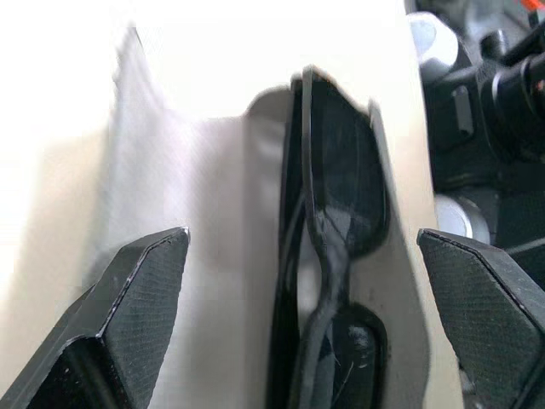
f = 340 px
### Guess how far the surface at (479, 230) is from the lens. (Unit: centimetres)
32.2 cm

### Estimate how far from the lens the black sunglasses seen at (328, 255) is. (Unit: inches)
3.5 in

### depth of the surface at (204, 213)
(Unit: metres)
0.114 m

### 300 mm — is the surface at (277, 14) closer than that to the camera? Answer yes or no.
yes

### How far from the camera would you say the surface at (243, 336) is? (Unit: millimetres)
106 mm

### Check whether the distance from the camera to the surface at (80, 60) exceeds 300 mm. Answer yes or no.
no

